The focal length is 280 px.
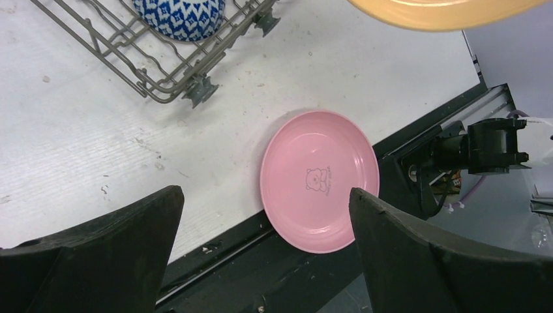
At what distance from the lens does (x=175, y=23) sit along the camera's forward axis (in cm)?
32.3

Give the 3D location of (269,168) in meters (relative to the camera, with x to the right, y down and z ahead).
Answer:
(-0.007, 0.012, 0.388)

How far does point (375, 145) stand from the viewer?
479 mm

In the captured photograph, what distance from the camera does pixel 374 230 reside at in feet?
0.364

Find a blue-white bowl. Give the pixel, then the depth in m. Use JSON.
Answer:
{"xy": [179, 13], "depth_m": 0.314}

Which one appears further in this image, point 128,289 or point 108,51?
point 108,51

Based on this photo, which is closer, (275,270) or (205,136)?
(205,136)

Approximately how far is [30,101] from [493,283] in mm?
384

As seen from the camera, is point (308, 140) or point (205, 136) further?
point (308, 140)

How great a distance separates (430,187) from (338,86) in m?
0.257

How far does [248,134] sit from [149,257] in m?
0.283

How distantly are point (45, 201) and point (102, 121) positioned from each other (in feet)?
0.325

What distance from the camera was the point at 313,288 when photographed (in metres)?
0.402

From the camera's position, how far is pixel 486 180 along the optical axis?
597 millimetres

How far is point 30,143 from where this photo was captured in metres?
0.284

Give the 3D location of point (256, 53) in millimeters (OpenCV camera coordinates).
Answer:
(-26, -151, 399)

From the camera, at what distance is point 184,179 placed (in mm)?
345

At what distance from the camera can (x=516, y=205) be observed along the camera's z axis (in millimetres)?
640
